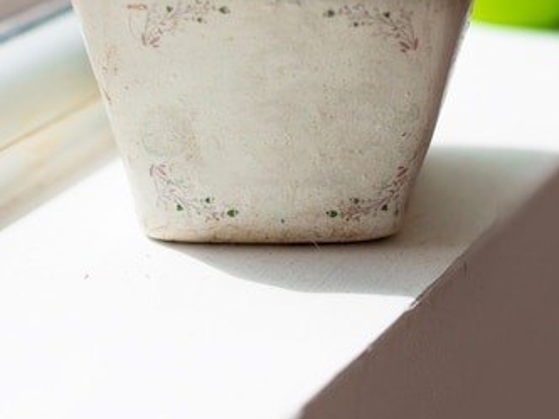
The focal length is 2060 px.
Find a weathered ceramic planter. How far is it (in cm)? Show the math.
Pixel: (271, 84)
Opposite edges: (103, 95), (450, 68)
Apparent size = √((450 - 103)² + (95 - 68)²) = 348 px
True size ≈ 8.9 cm
Distance from the camera = focal length · true size / apparent size = 2060 · 8.9 / 348 = 52.7 cm
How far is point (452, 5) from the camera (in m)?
0.519
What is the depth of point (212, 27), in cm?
51.5
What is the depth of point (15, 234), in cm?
56.1
